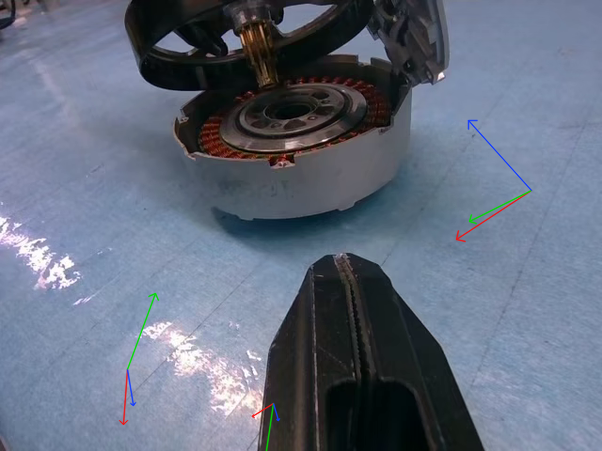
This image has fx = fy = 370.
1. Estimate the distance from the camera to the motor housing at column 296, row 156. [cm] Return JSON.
{"answer_cm": 11.7}
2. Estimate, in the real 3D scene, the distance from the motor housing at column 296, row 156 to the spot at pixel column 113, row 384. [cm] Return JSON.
{"answer_cm": 8.6}
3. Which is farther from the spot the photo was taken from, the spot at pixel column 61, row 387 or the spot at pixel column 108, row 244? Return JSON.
{"answer": "spot at pixel column 108, row 244"}
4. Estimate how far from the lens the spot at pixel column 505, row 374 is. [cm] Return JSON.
{"answer_cm": 9.2}
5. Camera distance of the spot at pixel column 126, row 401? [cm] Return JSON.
{"answer_cm": 10.2}
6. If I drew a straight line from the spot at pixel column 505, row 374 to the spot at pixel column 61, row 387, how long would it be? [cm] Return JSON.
{"answer_cm": 12.3}
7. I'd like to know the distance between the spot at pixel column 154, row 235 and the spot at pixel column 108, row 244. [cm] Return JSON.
{"answer_cm": 2.1}
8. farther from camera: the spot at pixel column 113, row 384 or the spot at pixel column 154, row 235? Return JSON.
{"answer": "spot at pixel column 154, row 235"}
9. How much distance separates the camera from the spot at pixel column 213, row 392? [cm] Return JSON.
{"answer_cm": 10.1}
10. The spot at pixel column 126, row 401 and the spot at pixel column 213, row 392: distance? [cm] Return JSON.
{"answer_cm": 2.4}
